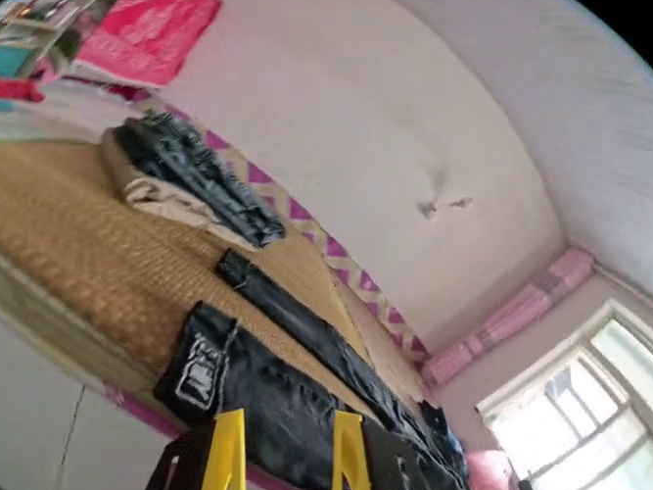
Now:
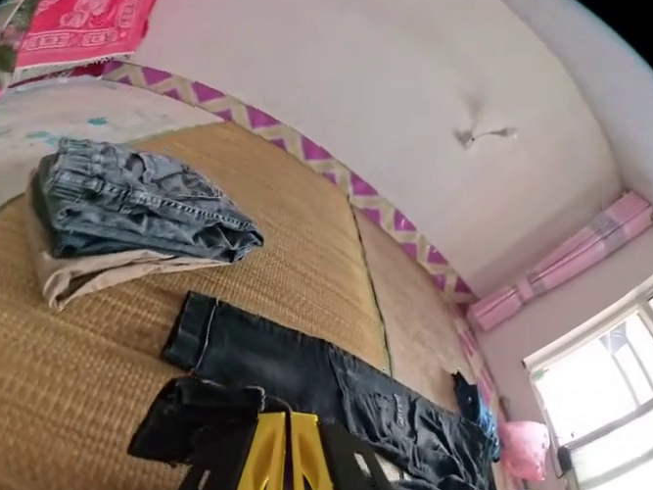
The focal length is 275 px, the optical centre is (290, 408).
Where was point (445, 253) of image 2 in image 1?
[404, 314]
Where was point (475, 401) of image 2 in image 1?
[442, 421]
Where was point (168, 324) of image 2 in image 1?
[215, 258]
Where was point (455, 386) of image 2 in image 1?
[422, 411]
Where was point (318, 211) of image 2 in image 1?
[305, 255]
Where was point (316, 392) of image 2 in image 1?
[327, 348]
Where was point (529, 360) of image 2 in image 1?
[481, 405]
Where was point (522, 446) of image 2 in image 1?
[486, 472]
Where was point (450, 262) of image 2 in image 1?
[408, 322]
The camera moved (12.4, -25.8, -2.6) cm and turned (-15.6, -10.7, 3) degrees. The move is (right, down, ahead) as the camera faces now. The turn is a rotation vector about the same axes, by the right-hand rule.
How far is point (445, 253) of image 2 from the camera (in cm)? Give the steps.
In image 1: (404, 314)
Lens distortion: too large to triangulate
Depth by eye: about 190.6 cm
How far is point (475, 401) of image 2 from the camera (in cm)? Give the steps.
In image 1: (442, 421)
Lens distortion: too large to triangulate
Depth by eye: about 102.5 cm
